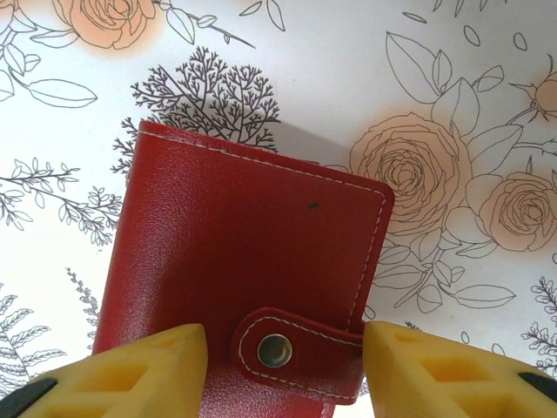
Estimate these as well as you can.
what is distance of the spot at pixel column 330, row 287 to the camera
The depth is 96 mm.
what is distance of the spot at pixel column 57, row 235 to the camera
The depth is 108 mm.
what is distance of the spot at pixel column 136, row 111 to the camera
The depth is 105 mm.
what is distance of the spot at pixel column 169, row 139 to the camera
The depth is 89 mm.
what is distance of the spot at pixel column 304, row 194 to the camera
The depth is 93 mm.
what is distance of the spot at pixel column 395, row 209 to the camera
The depth is 110 mm.
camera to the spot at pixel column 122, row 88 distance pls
It's 104 mm away.
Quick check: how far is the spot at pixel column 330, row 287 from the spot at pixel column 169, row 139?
~59 mm
